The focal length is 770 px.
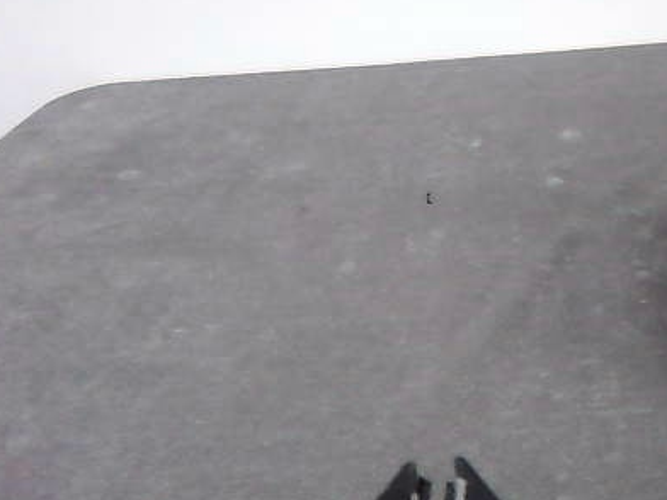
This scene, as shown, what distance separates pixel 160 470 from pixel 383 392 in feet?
0.30

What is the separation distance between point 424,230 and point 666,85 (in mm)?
271

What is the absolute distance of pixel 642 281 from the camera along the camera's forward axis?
355 millimetres

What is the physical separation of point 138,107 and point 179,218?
241 mm

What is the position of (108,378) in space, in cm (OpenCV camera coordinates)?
(-9.9, 5.7, 35.7)

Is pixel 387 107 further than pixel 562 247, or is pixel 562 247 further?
pixel 387 107

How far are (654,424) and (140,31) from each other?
23.80 inches

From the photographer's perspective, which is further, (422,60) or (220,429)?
(422,60)

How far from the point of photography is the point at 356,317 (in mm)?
368

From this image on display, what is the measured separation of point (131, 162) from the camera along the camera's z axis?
1.924 feet

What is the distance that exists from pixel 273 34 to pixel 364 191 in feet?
0.94

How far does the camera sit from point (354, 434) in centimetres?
29.7

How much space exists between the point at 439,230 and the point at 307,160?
145mm

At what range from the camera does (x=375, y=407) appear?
1.016 ft

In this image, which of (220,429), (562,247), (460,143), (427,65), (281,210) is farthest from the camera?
(427,65)

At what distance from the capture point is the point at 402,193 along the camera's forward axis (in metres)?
0.48

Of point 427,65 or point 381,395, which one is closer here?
point 381,395

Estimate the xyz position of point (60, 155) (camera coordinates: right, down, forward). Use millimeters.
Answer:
(-203, -70, 623)

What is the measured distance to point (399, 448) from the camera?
28.6 centimetres

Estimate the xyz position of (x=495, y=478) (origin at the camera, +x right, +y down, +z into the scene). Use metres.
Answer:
(0.057, 0.081, 0.265)

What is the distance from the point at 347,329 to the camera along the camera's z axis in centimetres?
36.1

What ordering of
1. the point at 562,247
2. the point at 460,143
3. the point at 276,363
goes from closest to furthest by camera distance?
1. the point at 276,363
2. the point at 562,247
3. the point at 460,143

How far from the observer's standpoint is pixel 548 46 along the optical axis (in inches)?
26.75
